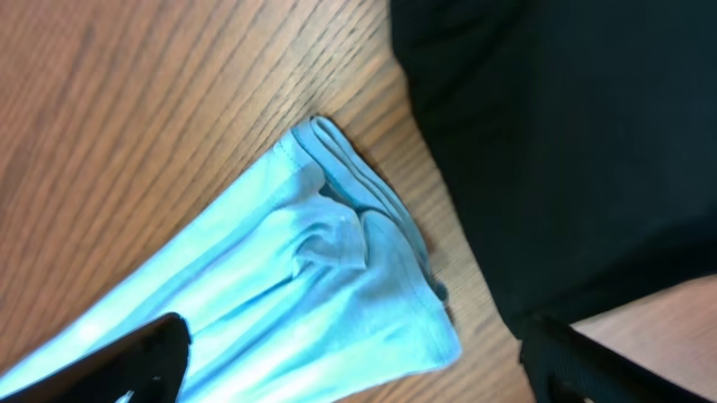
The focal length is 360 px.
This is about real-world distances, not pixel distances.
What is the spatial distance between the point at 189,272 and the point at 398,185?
0.478ft

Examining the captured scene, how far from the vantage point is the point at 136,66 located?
19.6 cm

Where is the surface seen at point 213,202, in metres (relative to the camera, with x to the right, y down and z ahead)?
(-0.086, 0.001, 0.219)

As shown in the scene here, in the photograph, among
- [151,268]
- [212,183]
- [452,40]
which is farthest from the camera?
[151,268]

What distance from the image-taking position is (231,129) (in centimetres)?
20.4

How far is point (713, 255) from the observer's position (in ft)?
0.648

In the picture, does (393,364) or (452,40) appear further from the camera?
(393,364)

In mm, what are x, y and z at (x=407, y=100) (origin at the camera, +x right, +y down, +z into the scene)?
(27, -53, 191)

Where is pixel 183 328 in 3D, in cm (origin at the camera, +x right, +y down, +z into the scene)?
(-4.4, 3.3, 9.2)

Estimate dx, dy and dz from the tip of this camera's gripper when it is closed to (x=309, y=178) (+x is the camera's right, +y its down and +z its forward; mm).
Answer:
(-25, -47, 108)

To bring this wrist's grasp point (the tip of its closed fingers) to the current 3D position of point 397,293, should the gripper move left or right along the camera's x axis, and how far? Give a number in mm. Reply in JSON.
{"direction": "right", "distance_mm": 25}

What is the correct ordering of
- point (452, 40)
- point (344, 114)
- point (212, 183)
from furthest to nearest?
point (212, 183), point (344, 114), point (452, 40)

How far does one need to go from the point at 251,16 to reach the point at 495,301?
0.708 ft

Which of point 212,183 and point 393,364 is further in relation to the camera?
point 393,364

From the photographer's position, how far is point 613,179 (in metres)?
0.193

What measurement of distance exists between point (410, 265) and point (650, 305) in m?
0.152

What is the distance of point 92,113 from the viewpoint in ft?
0.681

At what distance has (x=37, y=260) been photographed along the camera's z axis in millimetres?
247

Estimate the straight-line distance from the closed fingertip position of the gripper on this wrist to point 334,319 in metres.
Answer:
0.140

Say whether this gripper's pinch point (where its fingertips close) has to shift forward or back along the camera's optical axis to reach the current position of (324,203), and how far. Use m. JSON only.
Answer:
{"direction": "forward", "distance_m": 0.110}

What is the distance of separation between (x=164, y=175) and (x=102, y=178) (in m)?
0.041

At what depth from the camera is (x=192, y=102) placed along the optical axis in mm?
201

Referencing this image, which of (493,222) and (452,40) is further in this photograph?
(493,222)

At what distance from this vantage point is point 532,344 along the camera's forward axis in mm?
90

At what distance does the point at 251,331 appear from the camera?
0.806 feet

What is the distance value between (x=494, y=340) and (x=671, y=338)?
0.110 m

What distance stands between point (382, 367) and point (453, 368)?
5.0cm
